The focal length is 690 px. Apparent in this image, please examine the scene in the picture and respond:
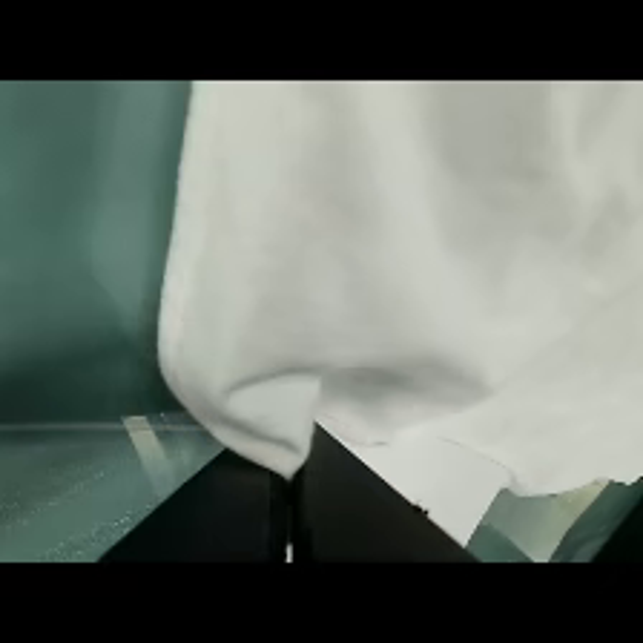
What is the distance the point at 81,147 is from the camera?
0.102 metres

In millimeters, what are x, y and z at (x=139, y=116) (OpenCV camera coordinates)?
(-24, -33, 105)

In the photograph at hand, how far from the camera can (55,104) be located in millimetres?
97

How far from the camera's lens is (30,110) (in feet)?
0.313

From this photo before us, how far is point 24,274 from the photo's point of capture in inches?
4.19

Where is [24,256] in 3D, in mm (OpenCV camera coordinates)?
(-42, -12, 105)

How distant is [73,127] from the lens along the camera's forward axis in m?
0.100

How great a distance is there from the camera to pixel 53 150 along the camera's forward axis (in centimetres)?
10.0

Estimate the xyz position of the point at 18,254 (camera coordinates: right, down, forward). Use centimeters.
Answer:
(-4.3, -1.2, 10.5)

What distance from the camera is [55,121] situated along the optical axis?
9.8cm

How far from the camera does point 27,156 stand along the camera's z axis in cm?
9.8

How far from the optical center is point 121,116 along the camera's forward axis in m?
0.104
